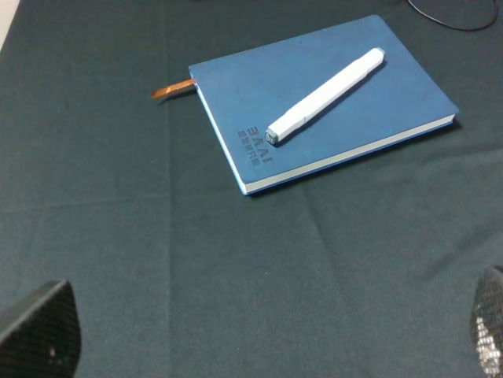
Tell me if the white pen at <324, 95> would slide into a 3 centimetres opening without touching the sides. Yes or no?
Yes.
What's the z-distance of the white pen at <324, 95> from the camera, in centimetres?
42.4
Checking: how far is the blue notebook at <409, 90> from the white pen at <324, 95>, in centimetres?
8.2
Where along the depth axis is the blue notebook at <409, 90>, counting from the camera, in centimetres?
44.1
